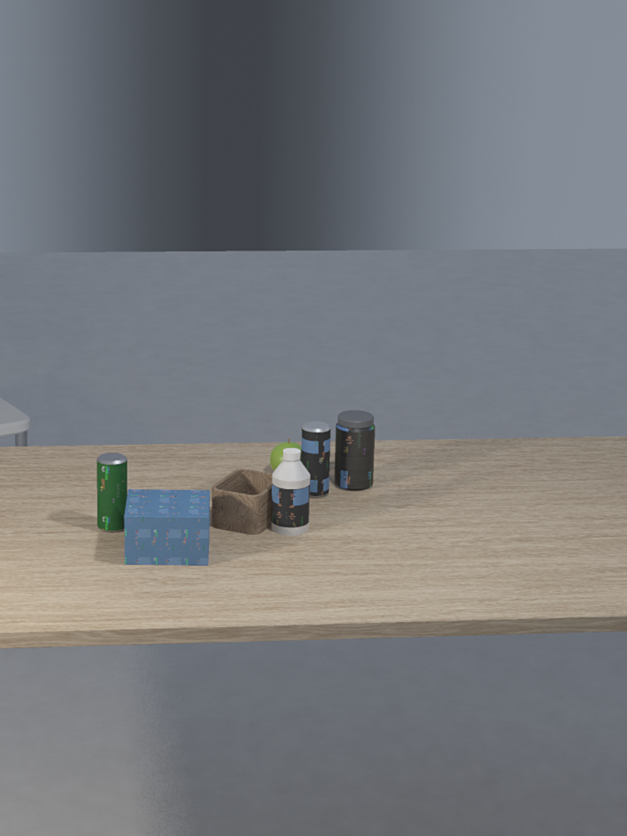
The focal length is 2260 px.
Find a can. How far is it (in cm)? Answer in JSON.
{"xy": [317, 456], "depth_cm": 413.1}
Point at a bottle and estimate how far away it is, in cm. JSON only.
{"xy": [291, 495], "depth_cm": 395.8}
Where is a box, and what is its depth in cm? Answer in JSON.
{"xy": [166, 527], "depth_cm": 381.7}
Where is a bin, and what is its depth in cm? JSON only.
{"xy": [242, 502], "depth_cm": 396.8}
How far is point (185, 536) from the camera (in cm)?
382.3
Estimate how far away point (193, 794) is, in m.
4.490
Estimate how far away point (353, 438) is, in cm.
416.3
